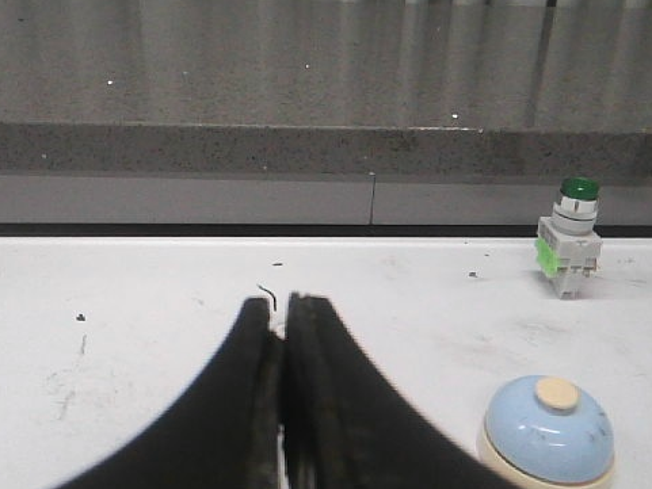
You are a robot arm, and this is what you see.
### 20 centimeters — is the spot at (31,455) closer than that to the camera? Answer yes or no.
no

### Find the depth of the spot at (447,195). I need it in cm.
~54.2 centimeters

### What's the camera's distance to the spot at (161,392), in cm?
~37.2 centimeters

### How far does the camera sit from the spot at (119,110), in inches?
~19.8 inches

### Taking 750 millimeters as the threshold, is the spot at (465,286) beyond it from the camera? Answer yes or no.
no

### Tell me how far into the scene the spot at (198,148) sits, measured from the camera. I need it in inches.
~19.5 inches

